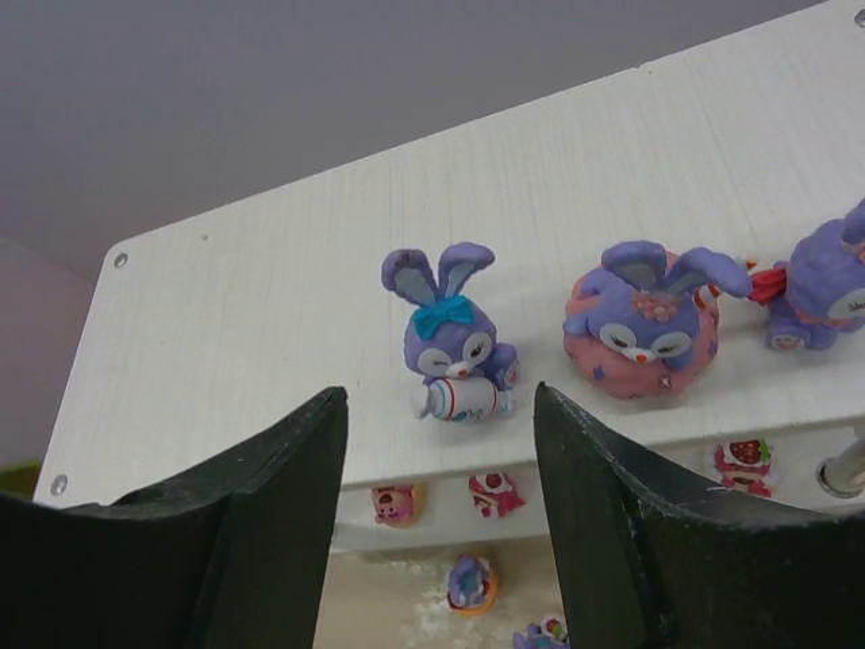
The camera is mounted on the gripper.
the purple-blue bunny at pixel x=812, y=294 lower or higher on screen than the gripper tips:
higher
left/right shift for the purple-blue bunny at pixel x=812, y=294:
11 cm to the right
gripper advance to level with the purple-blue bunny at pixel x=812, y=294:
3 cm
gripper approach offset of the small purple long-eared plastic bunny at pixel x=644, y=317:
3 cm
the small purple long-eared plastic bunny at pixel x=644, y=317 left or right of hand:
right
